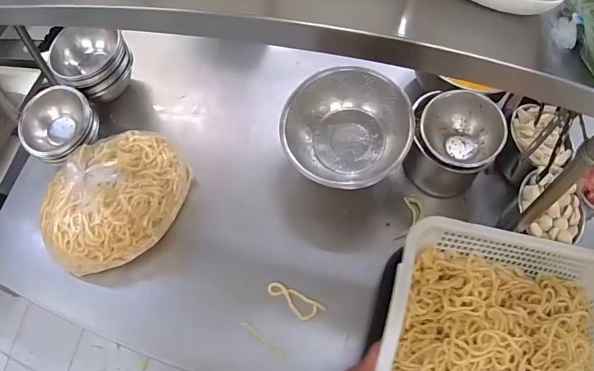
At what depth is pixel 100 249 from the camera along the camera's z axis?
614mm

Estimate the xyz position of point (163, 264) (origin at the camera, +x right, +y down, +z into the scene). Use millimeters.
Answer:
(-239, 147, 709)

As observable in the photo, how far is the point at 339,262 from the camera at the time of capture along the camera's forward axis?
697 millimetres

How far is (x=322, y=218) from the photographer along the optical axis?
2.458ft

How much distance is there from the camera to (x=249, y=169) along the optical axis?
78.3 centimetres

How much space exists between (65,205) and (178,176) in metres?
0.208

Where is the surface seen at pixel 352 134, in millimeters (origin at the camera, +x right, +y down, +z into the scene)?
(107, -97, 779)

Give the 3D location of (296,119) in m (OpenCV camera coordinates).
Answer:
(0.000, -0.120, 0.747)

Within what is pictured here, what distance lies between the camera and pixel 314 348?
2.068 ft

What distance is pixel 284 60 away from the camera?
926mm

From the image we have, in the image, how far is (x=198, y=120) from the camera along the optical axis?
33.72 inches

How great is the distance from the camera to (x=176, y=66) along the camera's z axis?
94.8 cm

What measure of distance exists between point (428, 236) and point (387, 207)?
0.162m

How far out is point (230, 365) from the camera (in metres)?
0.627
